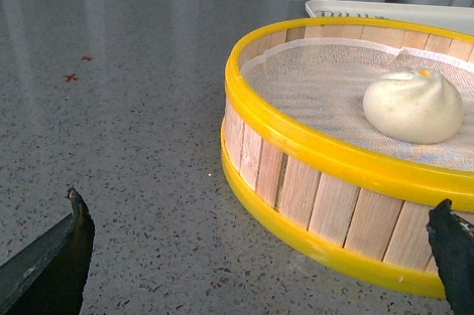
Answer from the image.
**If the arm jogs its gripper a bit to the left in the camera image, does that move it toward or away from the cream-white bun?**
Away from.

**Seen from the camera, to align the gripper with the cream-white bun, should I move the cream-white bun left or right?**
Left.

